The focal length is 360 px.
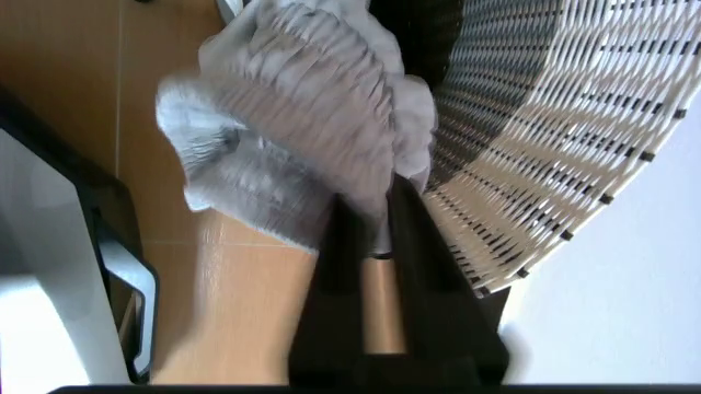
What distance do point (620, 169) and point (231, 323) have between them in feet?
2.185

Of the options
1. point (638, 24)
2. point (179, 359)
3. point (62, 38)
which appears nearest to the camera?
point (638, 24)

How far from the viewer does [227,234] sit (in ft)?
2.077

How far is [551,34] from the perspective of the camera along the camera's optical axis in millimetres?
372

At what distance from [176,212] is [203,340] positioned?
264mm

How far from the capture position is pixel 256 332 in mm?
719

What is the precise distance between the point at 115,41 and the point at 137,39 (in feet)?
0.097

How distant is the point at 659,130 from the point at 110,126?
68.4 cm

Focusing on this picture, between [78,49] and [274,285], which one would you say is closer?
[78,49]

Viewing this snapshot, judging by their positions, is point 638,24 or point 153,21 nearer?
point 638,24

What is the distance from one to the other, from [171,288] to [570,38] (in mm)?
693

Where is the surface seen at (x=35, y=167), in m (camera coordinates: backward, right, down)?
(-0.317, -0.283, -0.027)

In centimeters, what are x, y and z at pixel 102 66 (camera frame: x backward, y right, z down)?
(-52.1, -36.5, -19.6)

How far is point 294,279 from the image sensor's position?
70.5 cm

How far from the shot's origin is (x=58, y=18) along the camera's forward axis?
0.479 meters

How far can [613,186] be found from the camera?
289mm

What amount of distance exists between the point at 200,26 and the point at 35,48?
0.733 feet

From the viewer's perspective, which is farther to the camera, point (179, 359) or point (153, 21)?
point (179, 359)

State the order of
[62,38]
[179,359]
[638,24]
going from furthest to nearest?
[179,359]
[62,38]
[638,24]

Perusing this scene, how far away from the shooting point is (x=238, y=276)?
66.8 cm

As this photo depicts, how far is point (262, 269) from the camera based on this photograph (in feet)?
2.217

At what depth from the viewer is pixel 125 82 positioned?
538 millimetres

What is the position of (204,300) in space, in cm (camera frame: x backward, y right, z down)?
(-66.4, -27.0, 19.2)
